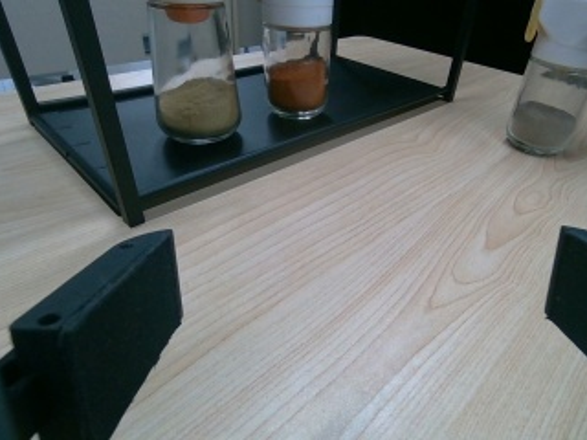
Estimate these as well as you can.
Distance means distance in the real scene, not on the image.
Measure the straight-line distance from the point at <347, 193> to the point at <199, 37>. approx. 6.3 in
I'd like to know which is nearer the camera: the point at <347, 193> or the point at <272, 237>. the point at <272, 237>
Estimate the distance that separates the point at <437, 279> and the point at <534, 413>. approx. 3.5 in
If I'm looking through this camera, how far away is the point at <199, 37>? approx. 11.6 in
10 in — is the point at <534, 413> closer than that to the camera? True or false? true
Depth estimate for the point at <48, 184>, please. approx. 12.4 in
Where along the depth axis is the point at <437, 279>, counting from the camera? approx. 9.5 in
